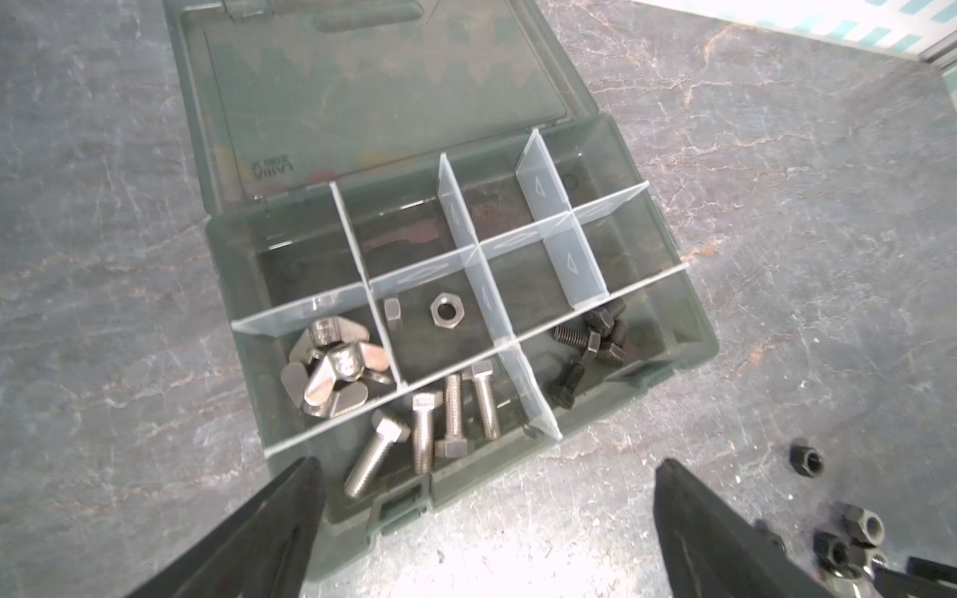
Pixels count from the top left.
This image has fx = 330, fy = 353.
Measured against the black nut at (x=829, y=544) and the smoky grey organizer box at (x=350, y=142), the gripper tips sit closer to the smoky grey organizer box.
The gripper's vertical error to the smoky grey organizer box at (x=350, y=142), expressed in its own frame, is 2.6 inches up.
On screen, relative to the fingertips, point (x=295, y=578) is lower.
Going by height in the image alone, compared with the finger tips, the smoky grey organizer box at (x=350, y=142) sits higher.
